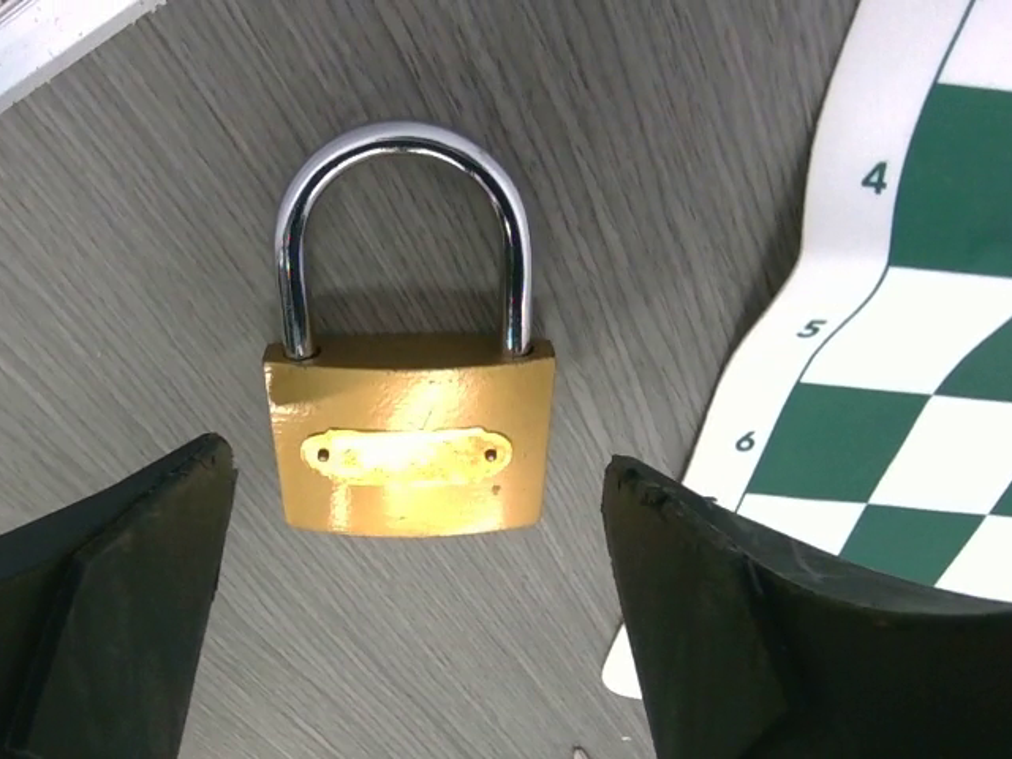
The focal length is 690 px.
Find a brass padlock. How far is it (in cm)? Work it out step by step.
Position in the image: (407, 411)
Opposite edges: (409, 122), (409, 535)
Apparent size = 535 - 122 = 413 px
Actual size ~ 9.8 cm
Distance = focal length * actual size / apparent size = 690 * 9.8 / 413 = 16.4 cm
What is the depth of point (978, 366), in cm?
16.9
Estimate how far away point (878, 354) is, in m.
0.166
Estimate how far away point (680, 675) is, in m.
0.104
